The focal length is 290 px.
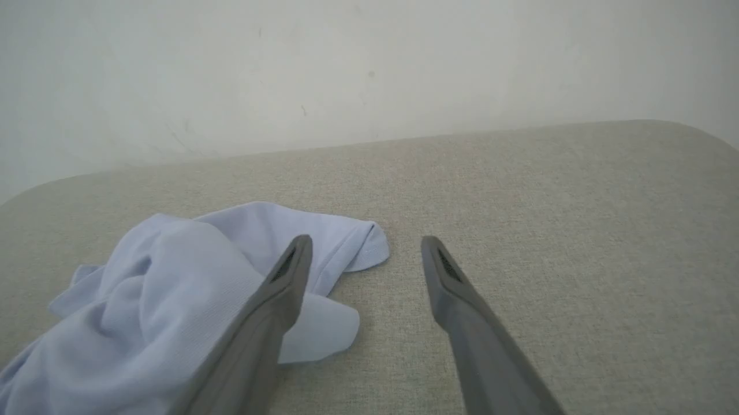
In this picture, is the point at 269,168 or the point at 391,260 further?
the point at 269,168

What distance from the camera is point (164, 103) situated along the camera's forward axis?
46.5 cm

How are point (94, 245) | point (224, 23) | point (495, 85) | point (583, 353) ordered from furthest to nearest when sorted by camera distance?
1. point (495, 85)
2. point (224, 23)
3. point (94, 245)
4. point (583, 353)

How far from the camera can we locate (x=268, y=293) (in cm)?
7.8

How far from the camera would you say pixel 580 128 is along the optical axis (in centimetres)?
34.2

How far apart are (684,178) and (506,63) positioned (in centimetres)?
26.7

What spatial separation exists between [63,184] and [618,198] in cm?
72.7

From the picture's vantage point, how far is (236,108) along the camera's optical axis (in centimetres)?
47.1

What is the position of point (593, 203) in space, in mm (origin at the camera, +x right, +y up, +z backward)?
(192, 3, -239)

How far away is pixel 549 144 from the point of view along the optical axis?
31.7 centimetres

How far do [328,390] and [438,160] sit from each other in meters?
0.245

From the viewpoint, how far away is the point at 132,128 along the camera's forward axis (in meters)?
0.501

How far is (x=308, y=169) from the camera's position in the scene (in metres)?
0.342

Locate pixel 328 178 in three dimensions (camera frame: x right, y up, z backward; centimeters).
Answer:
(-4.6, 3.1, -31.8)

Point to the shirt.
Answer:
[172, 288]

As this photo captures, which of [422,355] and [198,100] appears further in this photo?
[198,100]

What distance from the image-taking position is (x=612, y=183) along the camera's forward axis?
10.03 inches

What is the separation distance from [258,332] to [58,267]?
0.342 m
